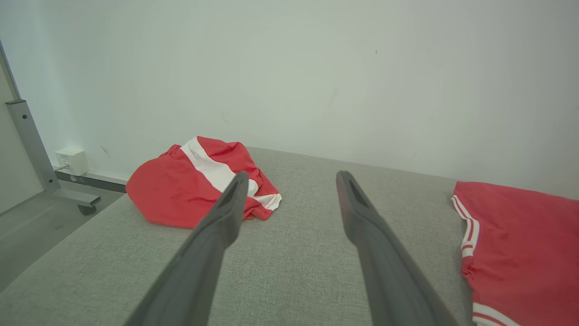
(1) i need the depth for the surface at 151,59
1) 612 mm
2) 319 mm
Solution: 1) 612 mm
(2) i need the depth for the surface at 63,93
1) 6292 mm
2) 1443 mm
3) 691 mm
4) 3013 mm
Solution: 3) 691 mm
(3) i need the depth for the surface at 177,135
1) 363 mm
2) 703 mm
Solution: 2) 703 mm
